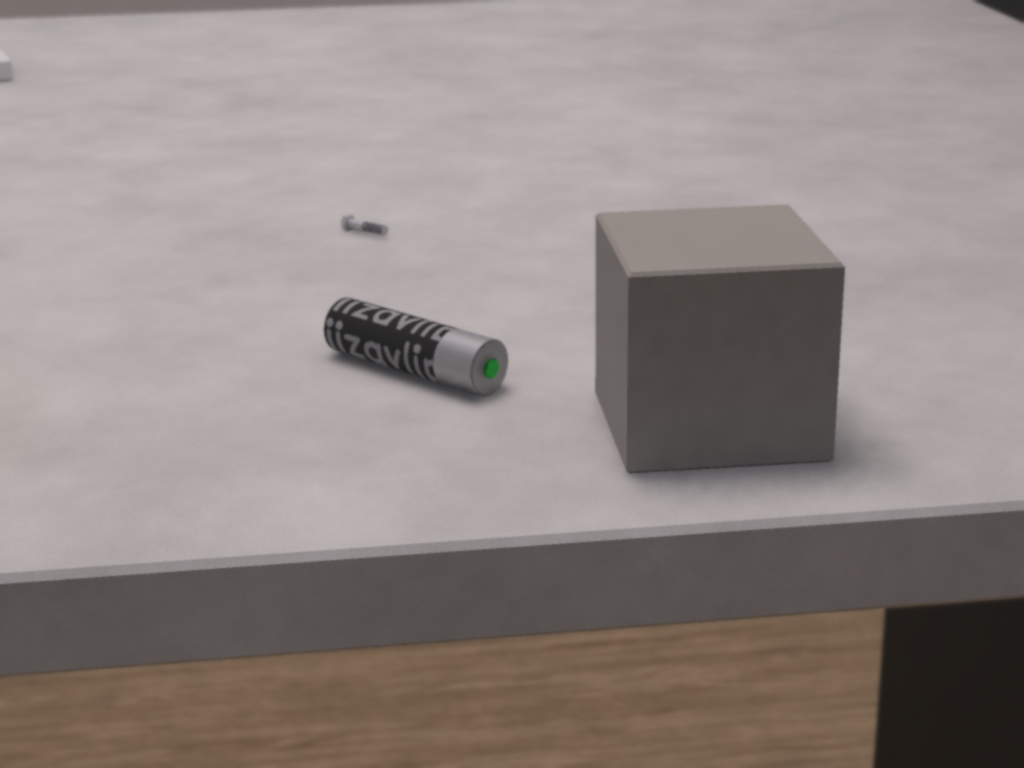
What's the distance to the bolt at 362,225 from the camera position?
70.0 centimeters.
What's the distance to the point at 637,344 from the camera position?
47.0 centimeters.
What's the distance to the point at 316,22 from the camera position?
114.9 centimeters.
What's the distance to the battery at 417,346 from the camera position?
54.4 centimeters.
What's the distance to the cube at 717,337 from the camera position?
47.2 centimeters.
